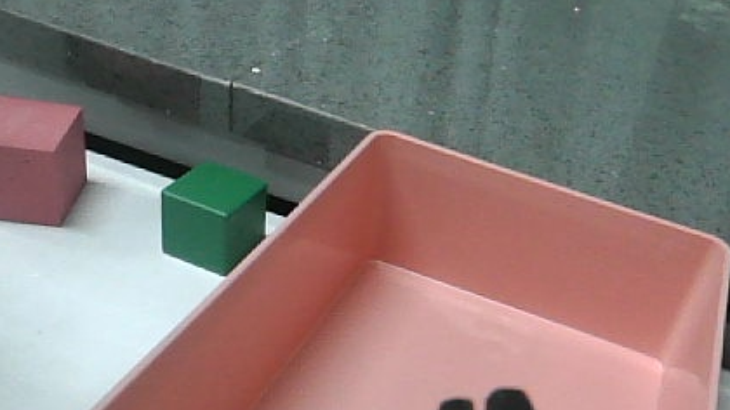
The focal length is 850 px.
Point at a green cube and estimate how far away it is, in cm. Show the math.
Pixel: (214, 207)
Edge pixels: (213, 164), (213, 270)
Span in pixels = 270 - 164 = 106 px
Real span ≈ 7.2 cm
Depth = focal length · real span / span in pixels = 850 · 7.2 / 106 = 57.7 cm
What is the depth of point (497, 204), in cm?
55.1
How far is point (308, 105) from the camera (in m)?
0.582
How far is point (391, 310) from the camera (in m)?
0.560
